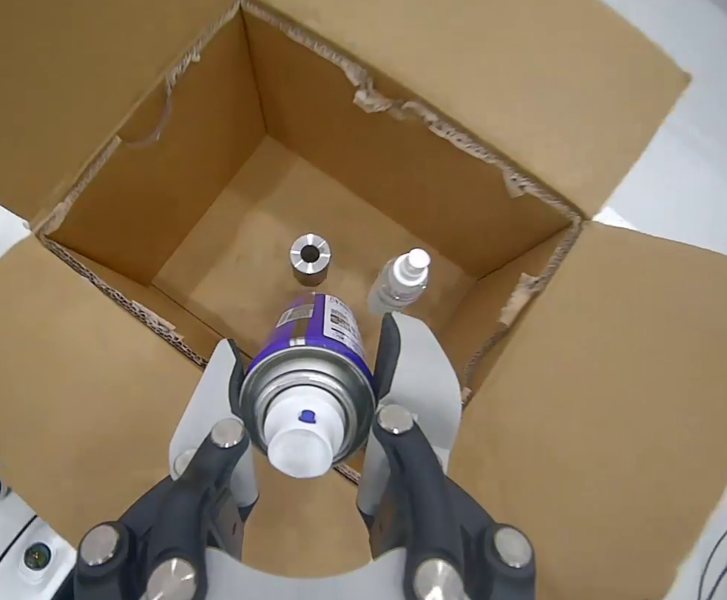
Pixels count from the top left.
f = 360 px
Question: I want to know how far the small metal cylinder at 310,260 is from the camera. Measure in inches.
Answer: I'd say 14.2 in.

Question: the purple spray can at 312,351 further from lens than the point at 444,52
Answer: nope

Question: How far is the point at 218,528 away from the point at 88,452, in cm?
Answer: It comes to 18.0 cm.

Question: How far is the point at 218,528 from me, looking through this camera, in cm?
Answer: About 6.7 cm from the camera.

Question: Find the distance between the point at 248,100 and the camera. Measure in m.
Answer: I'd estimate 0.348 m.

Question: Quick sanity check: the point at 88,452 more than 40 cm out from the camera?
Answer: nope

